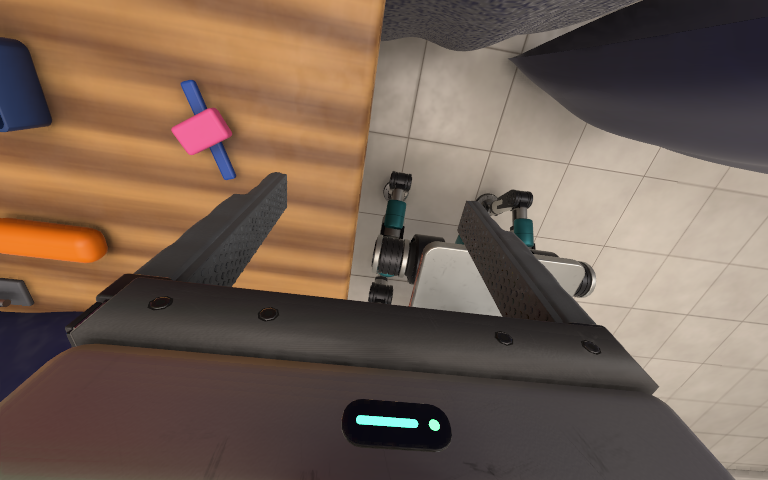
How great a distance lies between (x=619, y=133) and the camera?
27.50 inches

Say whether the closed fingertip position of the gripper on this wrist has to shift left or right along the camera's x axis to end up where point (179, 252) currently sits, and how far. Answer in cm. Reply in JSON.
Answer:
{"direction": "left", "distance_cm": 6.5}

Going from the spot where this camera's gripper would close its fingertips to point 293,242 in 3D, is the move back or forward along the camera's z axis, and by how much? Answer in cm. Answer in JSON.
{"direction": "forward", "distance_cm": 17.4}

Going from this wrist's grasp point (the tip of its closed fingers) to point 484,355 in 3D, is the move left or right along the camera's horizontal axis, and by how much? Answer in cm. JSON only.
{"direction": "right", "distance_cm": 2.9}

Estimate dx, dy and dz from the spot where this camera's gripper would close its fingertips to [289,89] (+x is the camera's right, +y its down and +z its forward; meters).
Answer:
(-0.090, -0.126, 0.093)

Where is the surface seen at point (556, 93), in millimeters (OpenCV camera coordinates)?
(466, -396, 807)

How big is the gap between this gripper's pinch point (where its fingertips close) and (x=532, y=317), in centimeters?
12.3

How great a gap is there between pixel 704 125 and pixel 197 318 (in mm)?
716

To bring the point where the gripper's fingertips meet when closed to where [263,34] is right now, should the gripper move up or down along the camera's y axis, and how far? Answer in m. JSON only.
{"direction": "up", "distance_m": 0.166}

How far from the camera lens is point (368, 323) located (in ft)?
0.240

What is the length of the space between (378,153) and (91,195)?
2.932 ft

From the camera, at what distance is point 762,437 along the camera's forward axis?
209.0 centimetres

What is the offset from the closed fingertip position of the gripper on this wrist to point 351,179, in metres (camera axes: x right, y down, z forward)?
(-0.032, -0.044, 0.137)

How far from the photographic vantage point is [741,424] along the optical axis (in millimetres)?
2012

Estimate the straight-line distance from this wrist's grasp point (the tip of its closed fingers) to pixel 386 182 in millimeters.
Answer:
1003

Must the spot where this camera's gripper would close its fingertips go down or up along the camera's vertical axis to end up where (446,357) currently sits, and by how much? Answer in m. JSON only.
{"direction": "down", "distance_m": 0.052}

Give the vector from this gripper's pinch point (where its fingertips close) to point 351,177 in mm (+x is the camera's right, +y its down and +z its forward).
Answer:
(-32, -47, 136)

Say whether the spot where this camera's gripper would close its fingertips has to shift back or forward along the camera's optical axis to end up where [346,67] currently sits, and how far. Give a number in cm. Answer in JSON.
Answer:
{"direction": "forward", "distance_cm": 8.5}

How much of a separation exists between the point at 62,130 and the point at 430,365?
1.479 ft

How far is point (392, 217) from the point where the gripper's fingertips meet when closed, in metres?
0.700
